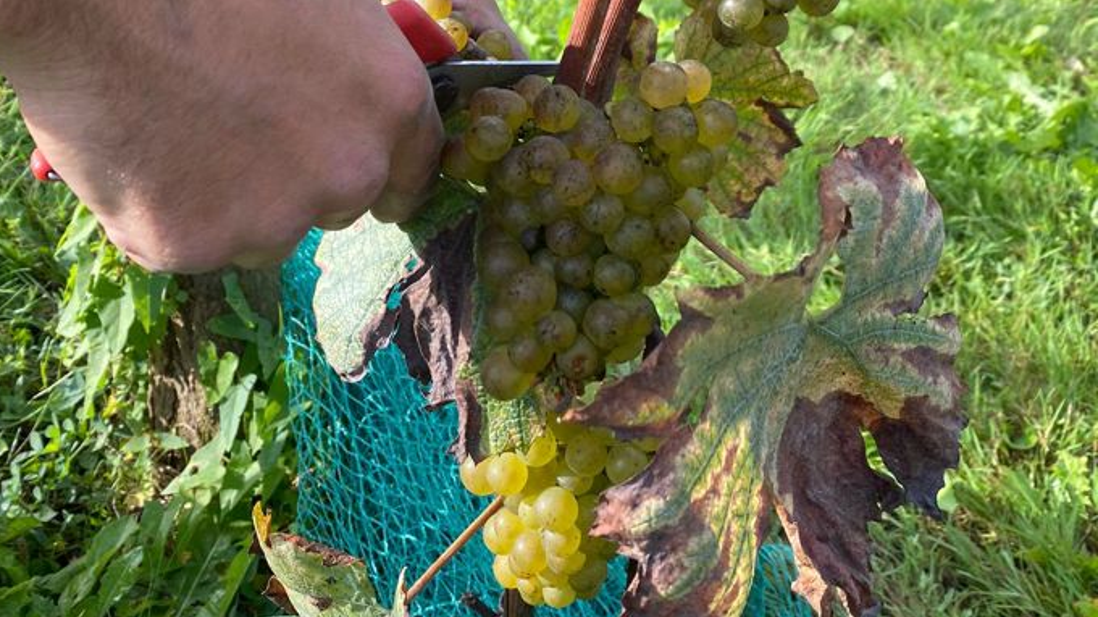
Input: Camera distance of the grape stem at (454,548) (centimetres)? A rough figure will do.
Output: About 59 centimetres.
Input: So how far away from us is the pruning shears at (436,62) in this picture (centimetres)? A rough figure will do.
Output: About 57 centimetres.
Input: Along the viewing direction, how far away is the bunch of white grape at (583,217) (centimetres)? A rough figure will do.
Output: About 52 centimetres.
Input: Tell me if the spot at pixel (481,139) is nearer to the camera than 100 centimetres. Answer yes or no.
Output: Yes.
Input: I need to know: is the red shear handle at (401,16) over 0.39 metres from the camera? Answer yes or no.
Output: Yes.
